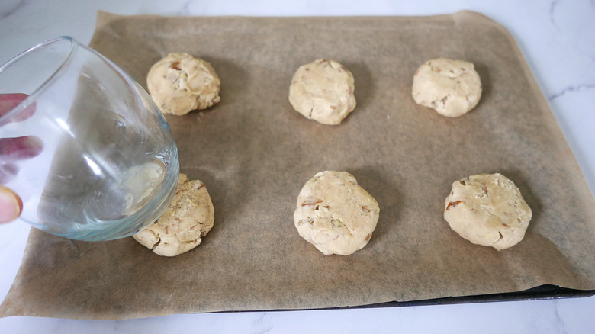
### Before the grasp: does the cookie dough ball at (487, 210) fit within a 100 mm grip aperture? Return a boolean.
true

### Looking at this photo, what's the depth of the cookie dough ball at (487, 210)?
Roughly 404 mm.

